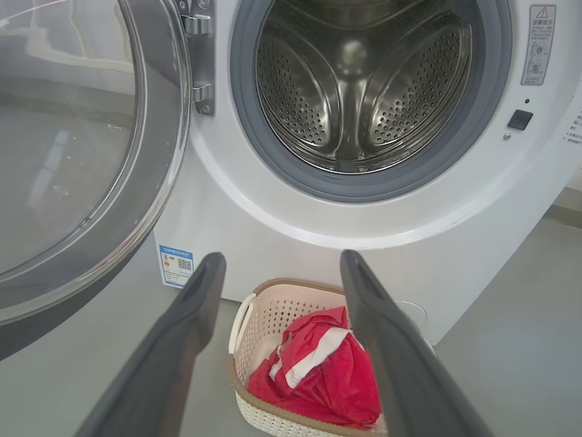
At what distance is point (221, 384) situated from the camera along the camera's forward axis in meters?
0.493

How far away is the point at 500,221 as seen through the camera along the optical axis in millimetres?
427

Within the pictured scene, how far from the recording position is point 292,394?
1.465 feet

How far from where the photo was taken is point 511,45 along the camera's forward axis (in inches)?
13.34

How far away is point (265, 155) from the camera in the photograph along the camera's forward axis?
18.17 inches

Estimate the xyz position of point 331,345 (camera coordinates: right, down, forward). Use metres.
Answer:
(0.061, 0.191, 0.435)

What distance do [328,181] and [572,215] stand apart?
135.0 centimetres

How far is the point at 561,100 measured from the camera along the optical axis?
1.134 feet

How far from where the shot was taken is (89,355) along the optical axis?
1.571 ft

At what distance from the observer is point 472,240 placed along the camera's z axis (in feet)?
1.474

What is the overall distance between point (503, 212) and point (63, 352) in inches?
29.04

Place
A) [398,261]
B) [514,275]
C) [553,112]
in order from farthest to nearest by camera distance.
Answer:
1. [514,275]
2. [398,261]
3. [553,112]

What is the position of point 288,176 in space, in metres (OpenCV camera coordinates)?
(-0.004, -0.067, 0.482)

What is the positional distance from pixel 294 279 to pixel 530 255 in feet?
3.236

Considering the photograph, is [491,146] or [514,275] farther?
[514,275]

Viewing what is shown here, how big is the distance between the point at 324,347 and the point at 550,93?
43.6 centimetres

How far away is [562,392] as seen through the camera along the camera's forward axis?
2.050 ft

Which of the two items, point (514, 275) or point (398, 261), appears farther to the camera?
point (514, 275)

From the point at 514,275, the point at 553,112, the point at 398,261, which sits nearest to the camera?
the point at 553,112

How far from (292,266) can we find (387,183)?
219 millimetres

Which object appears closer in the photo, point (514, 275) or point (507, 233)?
point (507, 233)

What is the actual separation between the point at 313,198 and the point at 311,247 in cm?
9.2

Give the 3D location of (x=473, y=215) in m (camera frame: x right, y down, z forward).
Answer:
(0.270, -0.005, 0.439)
